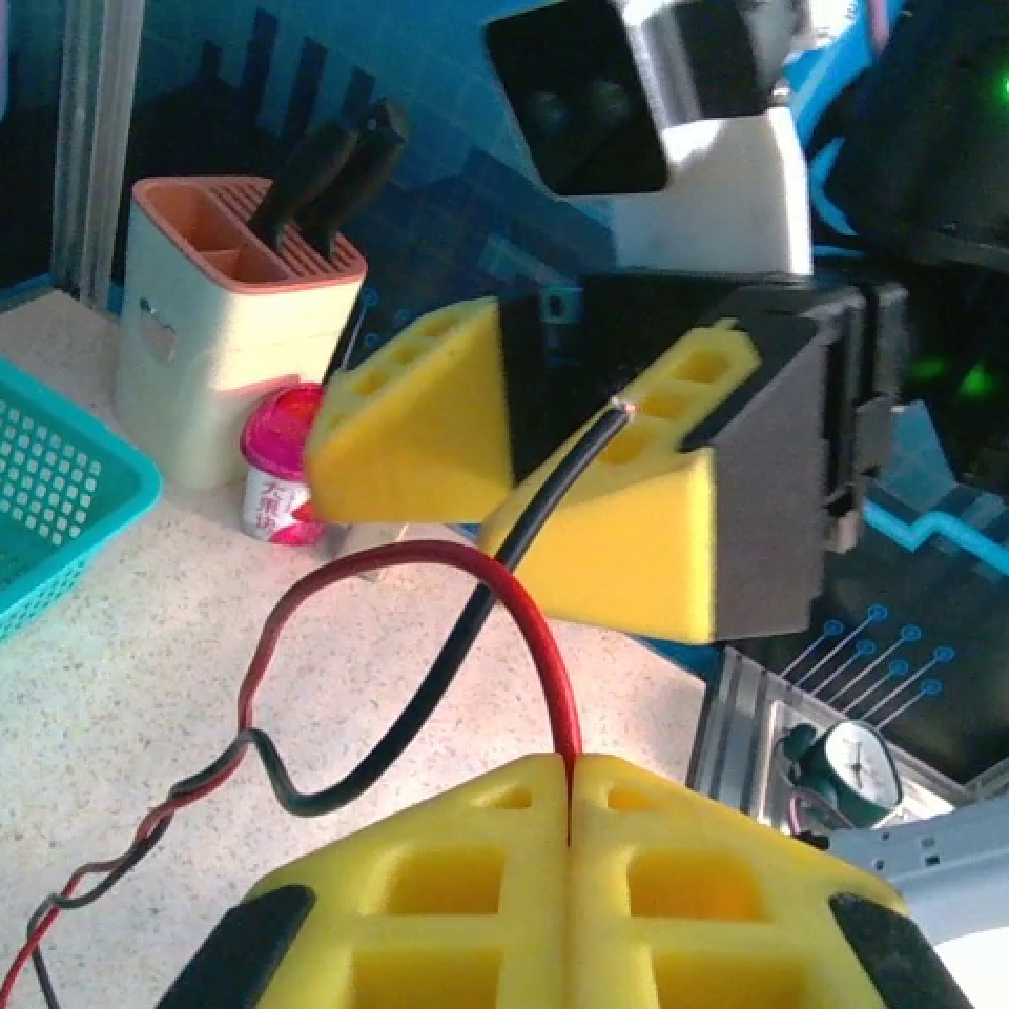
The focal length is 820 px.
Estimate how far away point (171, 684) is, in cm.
54.1
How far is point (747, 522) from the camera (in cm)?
13.6
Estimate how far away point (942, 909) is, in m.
0.42
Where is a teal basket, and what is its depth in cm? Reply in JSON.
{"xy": [7, 484], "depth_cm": 54.5}
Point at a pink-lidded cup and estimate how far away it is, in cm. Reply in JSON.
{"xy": [278, 513], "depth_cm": 62.6}
